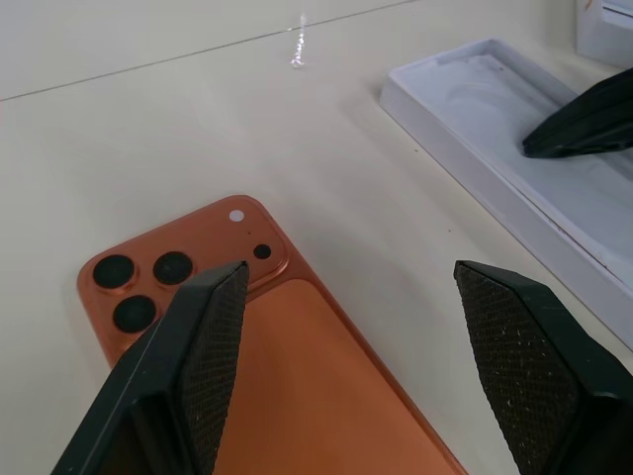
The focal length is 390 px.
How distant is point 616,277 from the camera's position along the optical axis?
0.170m

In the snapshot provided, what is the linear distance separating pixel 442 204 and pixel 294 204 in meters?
0.076

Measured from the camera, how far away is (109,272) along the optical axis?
0.143 meters

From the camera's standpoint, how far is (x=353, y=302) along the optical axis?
163 millimetres

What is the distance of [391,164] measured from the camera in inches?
8.29

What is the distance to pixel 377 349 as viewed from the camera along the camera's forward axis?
15.2 cm

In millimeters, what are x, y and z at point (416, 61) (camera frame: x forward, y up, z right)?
(238, 109, 61)

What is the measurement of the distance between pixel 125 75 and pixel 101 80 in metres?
0.013

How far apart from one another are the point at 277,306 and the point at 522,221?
0.126 metres

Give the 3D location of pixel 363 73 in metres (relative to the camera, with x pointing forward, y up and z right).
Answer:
(0.251, 0.107, 0.030)

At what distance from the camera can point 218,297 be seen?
78mm

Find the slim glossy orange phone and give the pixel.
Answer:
[296, 376]

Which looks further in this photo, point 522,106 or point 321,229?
point 522,106

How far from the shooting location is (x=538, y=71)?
0.831 ft

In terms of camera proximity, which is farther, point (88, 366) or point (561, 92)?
point (561, 92)

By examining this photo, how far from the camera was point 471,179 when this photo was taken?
0.201 m

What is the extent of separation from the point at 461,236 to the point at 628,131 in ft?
0.312

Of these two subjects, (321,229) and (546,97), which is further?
(546,97)
